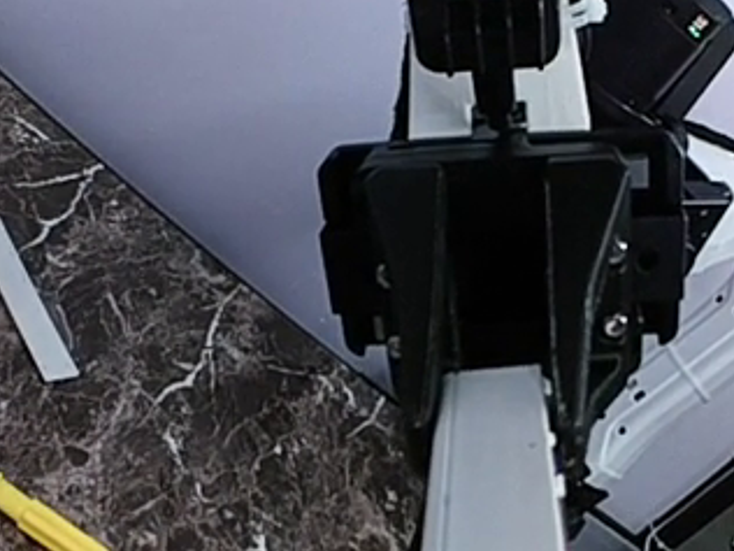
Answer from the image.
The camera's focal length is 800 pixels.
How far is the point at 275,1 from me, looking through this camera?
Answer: roughly 70.9cm
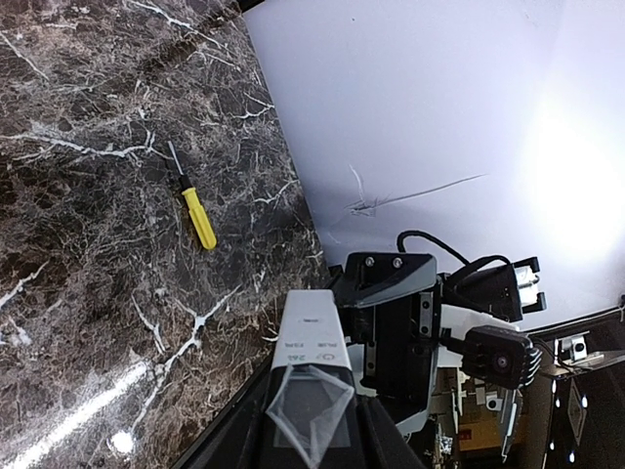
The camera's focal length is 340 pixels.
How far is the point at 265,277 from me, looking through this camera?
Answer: roughly 53.3cm
